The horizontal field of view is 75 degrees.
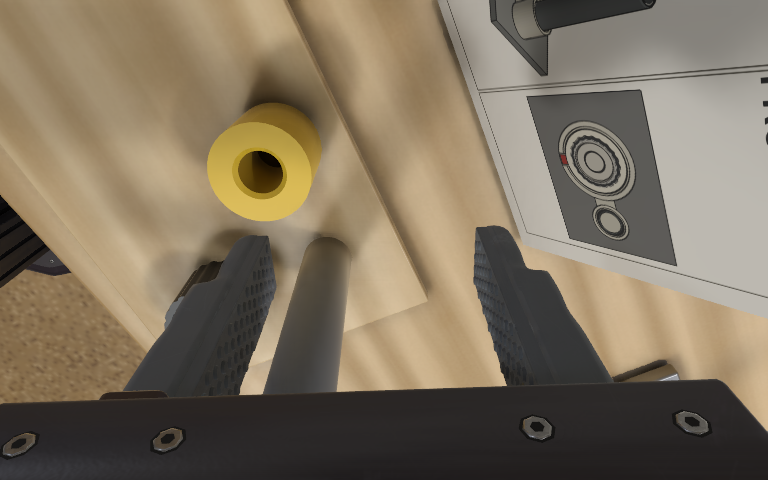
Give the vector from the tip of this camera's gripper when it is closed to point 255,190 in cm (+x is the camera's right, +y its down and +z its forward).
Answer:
(-5.3, -2.8, 5.7)

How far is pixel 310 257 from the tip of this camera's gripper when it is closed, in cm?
9.4

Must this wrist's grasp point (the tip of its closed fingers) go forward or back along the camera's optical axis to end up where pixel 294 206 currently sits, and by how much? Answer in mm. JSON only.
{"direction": "forward", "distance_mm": 56}

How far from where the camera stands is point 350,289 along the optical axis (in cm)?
28.6

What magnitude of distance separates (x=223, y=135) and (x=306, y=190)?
0.132 feet

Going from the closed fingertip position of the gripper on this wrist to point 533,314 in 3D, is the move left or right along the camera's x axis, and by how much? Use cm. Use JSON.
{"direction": "right", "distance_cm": 3.7}

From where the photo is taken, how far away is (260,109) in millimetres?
227

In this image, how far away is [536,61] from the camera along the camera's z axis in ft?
0.642

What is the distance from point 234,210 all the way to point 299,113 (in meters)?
0.056

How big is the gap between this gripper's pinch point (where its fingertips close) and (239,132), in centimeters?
8.6

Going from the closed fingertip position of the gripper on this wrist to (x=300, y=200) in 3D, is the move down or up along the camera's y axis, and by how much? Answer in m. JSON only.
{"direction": "up", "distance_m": 0.023}

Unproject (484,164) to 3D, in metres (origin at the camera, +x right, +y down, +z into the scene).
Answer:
(0.052, -0.039, 0.263)

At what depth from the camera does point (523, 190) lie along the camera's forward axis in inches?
9.83

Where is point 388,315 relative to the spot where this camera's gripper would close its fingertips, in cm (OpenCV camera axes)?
(0.6, 3.8, 13.0)

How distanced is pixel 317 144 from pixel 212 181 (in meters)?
0.052

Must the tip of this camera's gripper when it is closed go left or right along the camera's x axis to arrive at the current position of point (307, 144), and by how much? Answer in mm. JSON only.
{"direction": "left", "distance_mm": 30}

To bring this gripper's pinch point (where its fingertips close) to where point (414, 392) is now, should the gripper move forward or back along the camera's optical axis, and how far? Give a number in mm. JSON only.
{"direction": "back", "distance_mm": 88}

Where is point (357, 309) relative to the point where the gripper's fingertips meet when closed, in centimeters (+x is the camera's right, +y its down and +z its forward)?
(-1.2, 3.5, 12.8)

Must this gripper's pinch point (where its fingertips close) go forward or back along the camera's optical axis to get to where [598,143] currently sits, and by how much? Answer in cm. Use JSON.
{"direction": "forward", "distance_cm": 2.9}

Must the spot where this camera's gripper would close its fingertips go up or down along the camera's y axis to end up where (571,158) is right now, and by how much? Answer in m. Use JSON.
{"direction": "up", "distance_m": 0.040}
